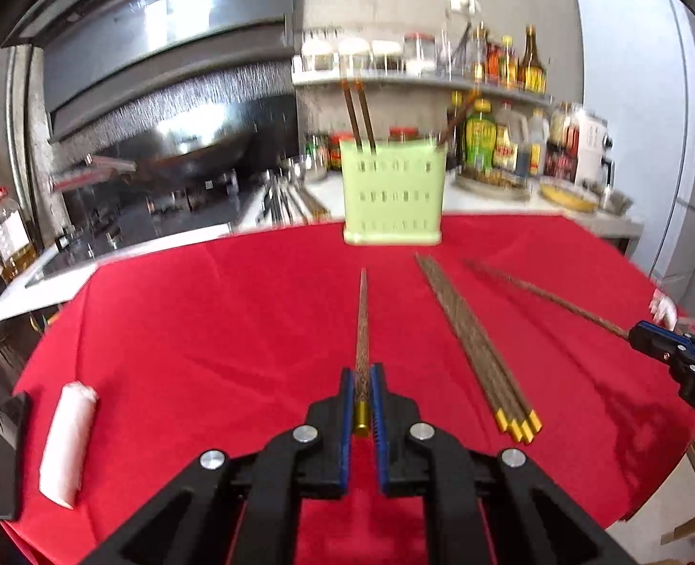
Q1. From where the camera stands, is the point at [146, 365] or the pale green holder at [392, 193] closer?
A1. The point at [146, 365].

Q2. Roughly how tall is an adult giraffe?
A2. About 5 metres

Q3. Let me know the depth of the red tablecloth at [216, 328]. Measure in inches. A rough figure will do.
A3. Approx. 11 inches.

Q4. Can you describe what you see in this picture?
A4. A black gripper is over a red-covered table with chopsticks and a light green holder on it, in a kitchen with a stove and shelves of bottles and jars behind.

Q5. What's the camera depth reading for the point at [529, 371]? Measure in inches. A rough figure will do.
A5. Approx. 8 inches.

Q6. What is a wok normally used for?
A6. It is used for cooking food, especially stir-frying.

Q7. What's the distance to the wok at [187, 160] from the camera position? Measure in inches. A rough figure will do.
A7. Approx. 19 inches.

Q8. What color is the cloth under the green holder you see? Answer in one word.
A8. Red

